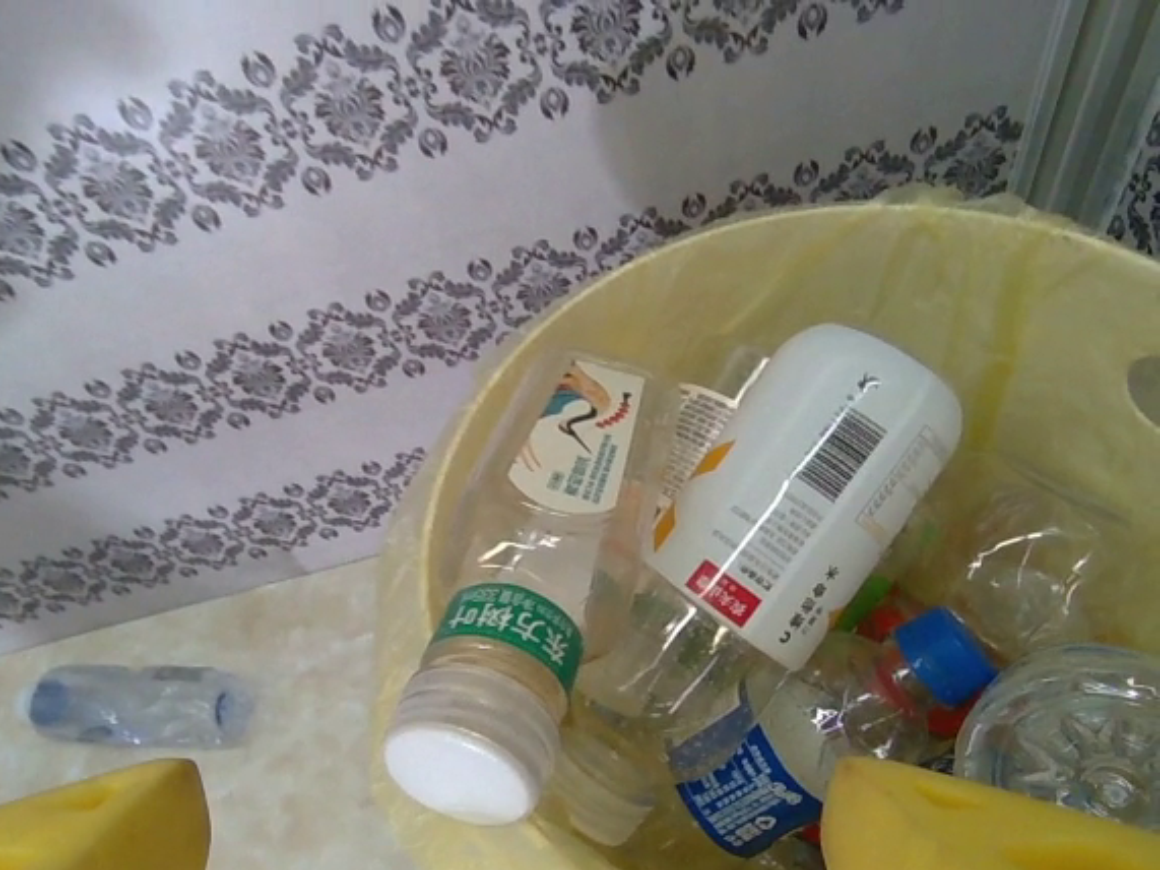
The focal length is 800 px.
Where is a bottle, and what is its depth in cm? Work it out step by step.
Location: (84, 702)
Opposite edges: (25, 703), (252, 708)
Span in pixels = sqrt((252 - 25)^2 + (708 - 703)^2) = 227 px
True span ≈ 17.3 cm
Distance = focal length * true span / span in pixels = 800 * 17.3 / 227 = 61.0 cm
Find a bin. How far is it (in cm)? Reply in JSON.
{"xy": [1026, 309], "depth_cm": 28.7}
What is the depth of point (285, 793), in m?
0.55
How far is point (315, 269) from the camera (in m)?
0.43
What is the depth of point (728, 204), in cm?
42.7
